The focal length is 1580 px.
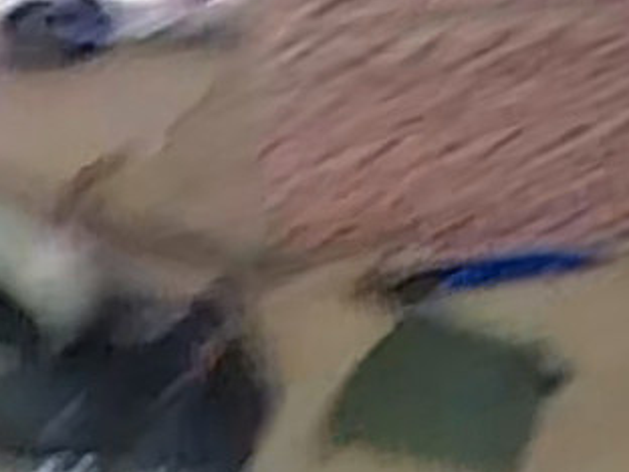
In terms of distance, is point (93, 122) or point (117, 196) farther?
point (93, 122)

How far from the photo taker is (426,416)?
0.78 meters

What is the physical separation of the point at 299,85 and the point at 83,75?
12.54 inches

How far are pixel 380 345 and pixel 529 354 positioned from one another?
0.252 ft

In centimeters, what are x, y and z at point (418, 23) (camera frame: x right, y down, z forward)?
(4.9, -10.0, 75.2)

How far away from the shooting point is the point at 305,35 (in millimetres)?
761

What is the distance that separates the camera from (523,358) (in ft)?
2.64

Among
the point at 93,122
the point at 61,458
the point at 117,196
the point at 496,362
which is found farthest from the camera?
the point at 93,122

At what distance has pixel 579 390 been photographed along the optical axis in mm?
790

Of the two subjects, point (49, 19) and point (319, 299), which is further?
point (49, 19)

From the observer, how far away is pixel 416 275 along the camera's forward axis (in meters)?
0.85

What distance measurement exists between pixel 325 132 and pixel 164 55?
0.28 m

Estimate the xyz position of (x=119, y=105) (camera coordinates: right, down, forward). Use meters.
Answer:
(-0.127, -0.085, 1.051)

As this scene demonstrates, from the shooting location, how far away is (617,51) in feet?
2.52

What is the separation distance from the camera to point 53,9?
108.3 centimetres

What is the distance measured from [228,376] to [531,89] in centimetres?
20.0

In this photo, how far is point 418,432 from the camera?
30.60 inches

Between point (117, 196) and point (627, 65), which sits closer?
point (627, 65)

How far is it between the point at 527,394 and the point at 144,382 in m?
0.20

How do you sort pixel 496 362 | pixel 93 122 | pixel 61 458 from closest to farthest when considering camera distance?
pixel 61 458 < pixel 496 362 < pixel 93 122

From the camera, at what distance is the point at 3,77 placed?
105.1 centimetres

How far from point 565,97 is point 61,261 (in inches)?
10.06

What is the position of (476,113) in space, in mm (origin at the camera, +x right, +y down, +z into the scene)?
(80, -60, 776)
